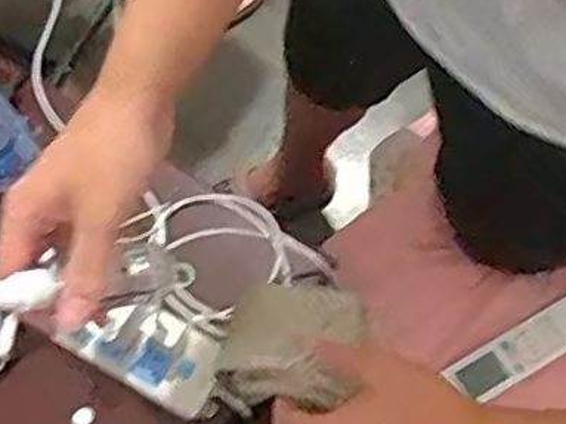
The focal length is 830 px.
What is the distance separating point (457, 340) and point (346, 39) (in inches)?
13.56

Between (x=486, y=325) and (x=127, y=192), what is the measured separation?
1.860 feet

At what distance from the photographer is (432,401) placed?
49.3 cm

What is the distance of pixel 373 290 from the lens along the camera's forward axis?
3.083 feet

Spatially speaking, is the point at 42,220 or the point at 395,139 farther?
the point at 395,139

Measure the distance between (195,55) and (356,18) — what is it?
0.42 m

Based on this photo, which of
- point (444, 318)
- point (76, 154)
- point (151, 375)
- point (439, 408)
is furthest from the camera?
point (444, 318)

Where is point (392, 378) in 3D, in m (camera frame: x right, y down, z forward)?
(0.065, 0.100, 0.507)

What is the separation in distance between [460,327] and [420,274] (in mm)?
73

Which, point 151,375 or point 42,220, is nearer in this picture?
point 42,220

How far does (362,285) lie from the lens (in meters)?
0.94

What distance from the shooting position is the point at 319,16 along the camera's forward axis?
2.755 feet

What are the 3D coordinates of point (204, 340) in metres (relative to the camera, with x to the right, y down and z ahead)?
(-0.075, 0.121, 0.795)

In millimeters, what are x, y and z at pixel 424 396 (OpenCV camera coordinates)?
(83, 108, 496)

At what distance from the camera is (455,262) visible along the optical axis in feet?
3.10

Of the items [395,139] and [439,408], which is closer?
[439,408]

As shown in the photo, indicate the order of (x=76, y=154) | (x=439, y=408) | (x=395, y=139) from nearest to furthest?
1. (x=76, y=154)
2. (x=439, y=408)
3. (x=395, y=139)

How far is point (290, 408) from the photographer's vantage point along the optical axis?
53.2 centimetres

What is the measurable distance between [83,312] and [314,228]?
1.04 meters

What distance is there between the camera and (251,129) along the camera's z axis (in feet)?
4.68

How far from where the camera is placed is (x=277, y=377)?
53.6cm

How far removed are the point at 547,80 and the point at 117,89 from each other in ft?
0.90

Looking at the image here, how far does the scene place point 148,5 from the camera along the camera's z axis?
43.9 centimetres
